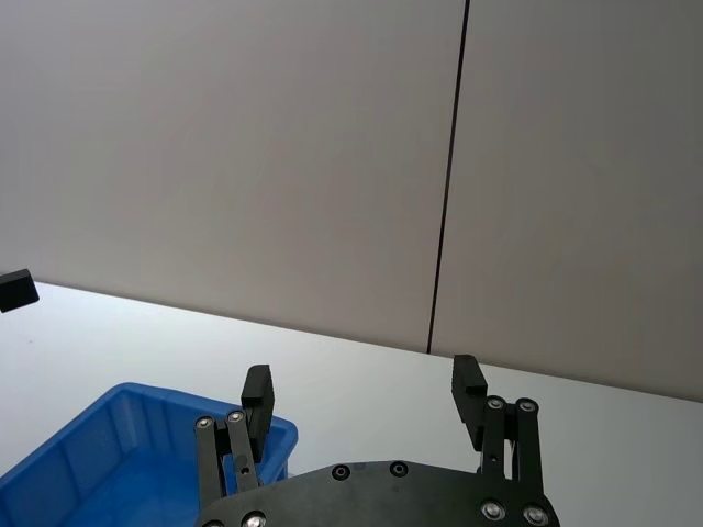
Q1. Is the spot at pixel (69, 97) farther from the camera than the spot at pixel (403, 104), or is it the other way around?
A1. The spot at pixel (69, 97) is deeper.

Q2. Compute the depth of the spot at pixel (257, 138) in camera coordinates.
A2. Depth: 51.8 centimeters.

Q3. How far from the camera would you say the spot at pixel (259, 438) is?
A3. Roughly 14.1 centimeters.

